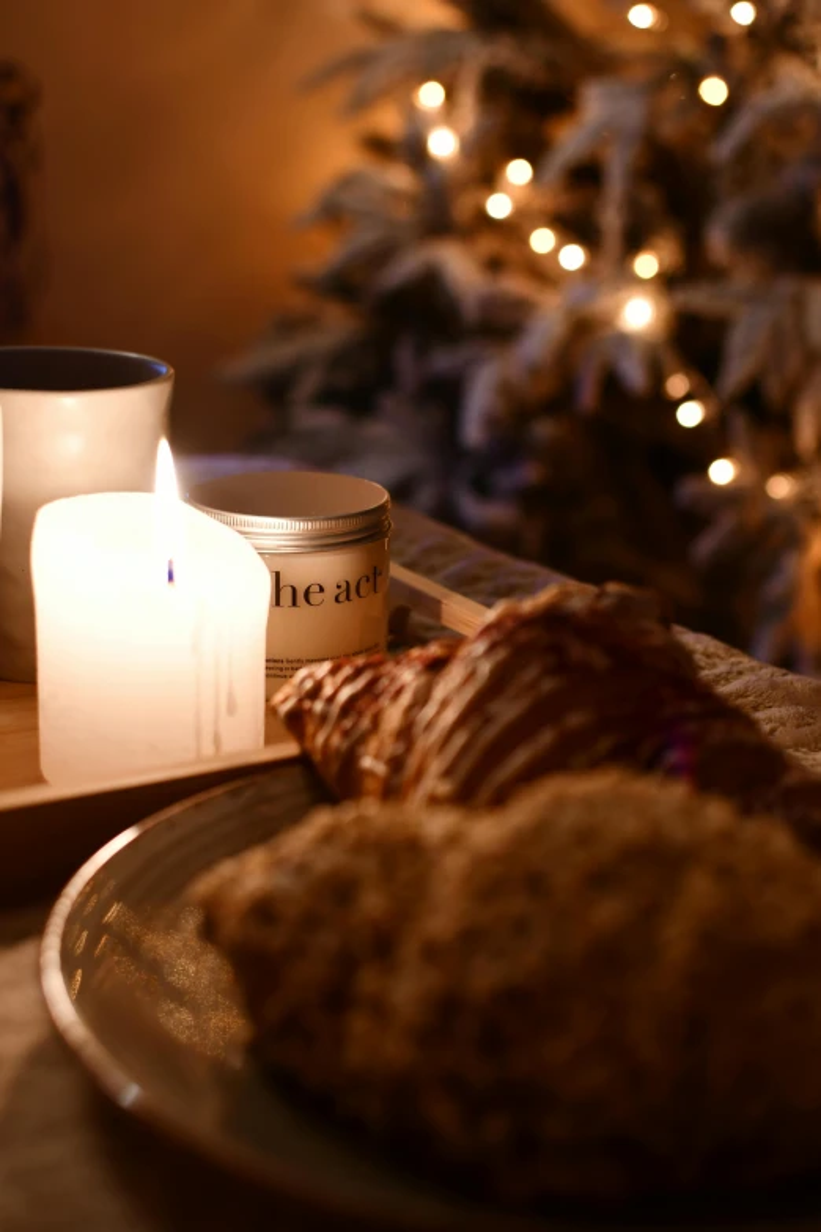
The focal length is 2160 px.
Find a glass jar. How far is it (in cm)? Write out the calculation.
Location: (312, 559)
Edges: (274, 471), (353, 653)
Span in the image = √((353 - 274)² + (653 - 471)²) = 198 px
Real span ≈ 6.6 cm
Distance from the camera = focal length · real span / span in the image = 2160 · 6.6 / 198 = 72.0 cm
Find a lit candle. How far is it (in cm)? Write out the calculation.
Location: (145, 634)
Edges: (148, 770), (161, 446)
Span in the image = √((161 - 148)² + (770 - 446)²) = 324 px
Real span ≈ 10.0 cm
Distance from the camera = focal length · real span / span in the image = 2160 · 10.0 / 324 = 66.7 cm
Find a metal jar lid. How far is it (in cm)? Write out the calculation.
Location: (296, 509)
Edges: (187, 499), (389, 516)
Span in the image = √((389 - 187)² + (516 - 499)²) = 203 px
Real span ≈ 7.1 cm
Distance from the camera = focal length · real span / span in the image = 2160 · 7.1 / 203 = 75.5 cm
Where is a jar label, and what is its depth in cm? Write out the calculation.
Location: (324, 606)
Edges: (266, 663), (387, 546)
Span in the image = √((387 - 266)² + (663 - 546)²) = 168 px
Real span ≈ 5.6 cm
Distance from the camera = focal length · real span / span in the image = 2160 · 5.6 / 168 = 72.0 cm
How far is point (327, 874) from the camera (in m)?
0.497
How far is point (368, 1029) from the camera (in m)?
0.479
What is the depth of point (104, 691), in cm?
66.4
